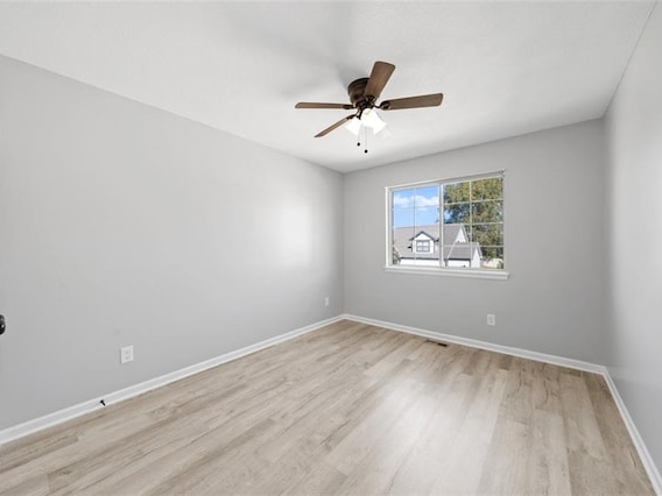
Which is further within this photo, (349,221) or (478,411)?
(349,221)

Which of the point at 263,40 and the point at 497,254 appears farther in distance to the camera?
the point at 497,254

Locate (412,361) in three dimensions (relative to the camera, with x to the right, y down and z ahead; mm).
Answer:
(845, 1186, 3024)

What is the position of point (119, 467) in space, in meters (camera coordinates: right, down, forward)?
(-1.18, 1.22, 1.60)

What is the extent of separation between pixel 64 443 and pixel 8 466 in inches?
9.2

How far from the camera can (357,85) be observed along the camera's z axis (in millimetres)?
1991

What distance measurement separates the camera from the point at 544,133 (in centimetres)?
302

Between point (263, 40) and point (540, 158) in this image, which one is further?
point (540, 158)

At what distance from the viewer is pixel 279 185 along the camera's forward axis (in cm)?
363

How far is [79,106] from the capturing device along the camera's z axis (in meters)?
2.09

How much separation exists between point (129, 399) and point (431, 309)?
10.9ft

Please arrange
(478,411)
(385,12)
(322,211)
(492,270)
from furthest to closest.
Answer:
1. (322,211)
2. (492,270)
3. (478,411)
4. (385,12)

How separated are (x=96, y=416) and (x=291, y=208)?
2724 millimetres

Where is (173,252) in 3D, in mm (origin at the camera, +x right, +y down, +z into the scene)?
(-1433, 36, 2605)

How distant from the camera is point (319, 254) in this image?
428cm

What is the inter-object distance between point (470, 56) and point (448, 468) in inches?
96.9

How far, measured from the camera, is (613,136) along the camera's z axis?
2.36 metres

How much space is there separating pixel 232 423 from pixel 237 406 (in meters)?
0.20

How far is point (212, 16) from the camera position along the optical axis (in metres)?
1.53

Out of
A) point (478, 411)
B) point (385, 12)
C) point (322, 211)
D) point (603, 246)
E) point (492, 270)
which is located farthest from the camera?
point (322, 211)

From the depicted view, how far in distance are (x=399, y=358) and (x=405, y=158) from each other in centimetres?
259

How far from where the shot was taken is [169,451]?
173cm

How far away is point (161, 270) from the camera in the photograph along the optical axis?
2532mm
